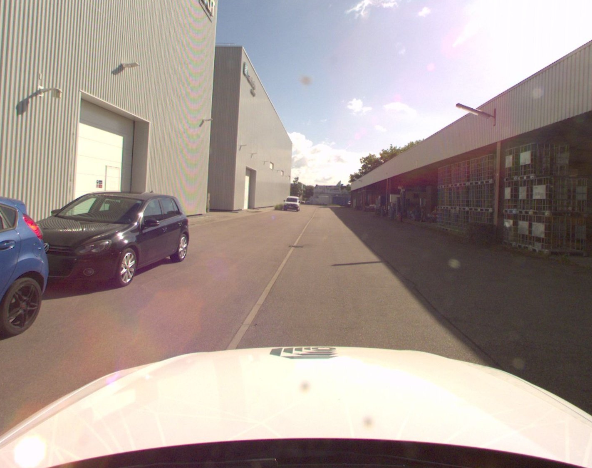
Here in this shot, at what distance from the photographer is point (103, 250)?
6.13 meters

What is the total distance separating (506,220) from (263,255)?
9221 millimetres

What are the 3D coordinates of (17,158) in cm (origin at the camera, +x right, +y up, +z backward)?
(-697, 187, -999)

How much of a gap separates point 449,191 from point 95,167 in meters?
17.4

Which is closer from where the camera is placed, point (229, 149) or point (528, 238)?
point (528, 238)

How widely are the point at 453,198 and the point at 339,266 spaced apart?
13.4 m

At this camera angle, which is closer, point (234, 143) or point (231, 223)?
point (231, 223)

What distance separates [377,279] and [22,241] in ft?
18.7

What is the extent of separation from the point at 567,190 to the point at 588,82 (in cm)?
398

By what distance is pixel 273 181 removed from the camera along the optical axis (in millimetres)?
61211

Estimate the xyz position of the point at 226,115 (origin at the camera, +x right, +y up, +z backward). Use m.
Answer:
(-6.07, 10.34, -34.64)

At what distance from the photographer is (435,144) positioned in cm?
2374

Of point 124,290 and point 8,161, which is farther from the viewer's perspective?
point 8,161

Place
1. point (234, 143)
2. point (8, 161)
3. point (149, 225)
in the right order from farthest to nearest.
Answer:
1. point (234, 143)
2. point (8, 161)
3. point (149, 225)

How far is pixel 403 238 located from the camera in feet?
55.0

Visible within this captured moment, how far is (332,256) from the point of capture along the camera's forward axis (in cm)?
1121

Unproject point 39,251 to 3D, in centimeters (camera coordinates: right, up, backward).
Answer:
(-280, -18, -445)

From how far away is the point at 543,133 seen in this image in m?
20.1

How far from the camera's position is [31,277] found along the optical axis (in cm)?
430

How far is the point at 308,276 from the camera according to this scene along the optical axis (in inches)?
322

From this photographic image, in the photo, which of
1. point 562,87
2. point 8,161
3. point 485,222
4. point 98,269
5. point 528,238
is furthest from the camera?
point 485,222

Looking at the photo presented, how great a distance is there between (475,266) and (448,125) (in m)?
13.9

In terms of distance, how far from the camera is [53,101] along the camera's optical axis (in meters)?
11.1
